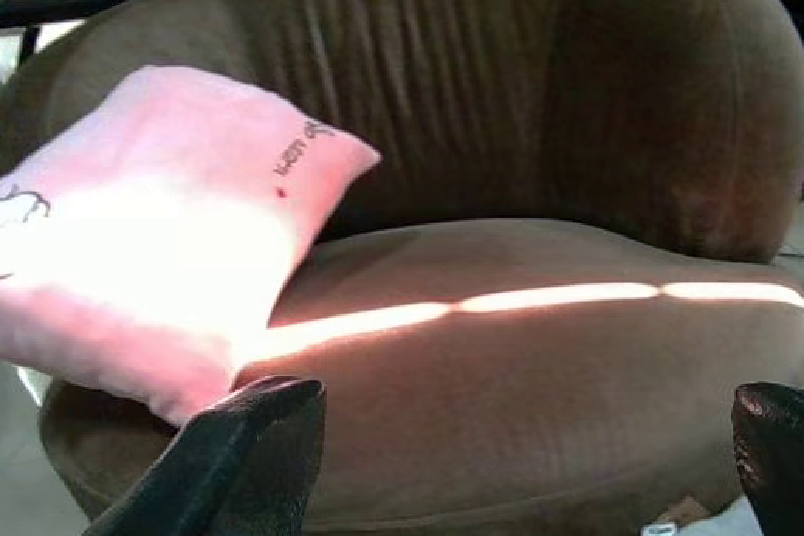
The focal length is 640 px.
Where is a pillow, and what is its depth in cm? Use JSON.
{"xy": [143, 242], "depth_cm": 49.9}
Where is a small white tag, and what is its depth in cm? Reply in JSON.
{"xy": [659, 532], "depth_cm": 48.9}
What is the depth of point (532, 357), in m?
0.50
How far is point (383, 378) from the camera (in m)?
0.50
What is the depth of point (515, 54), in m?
0.79
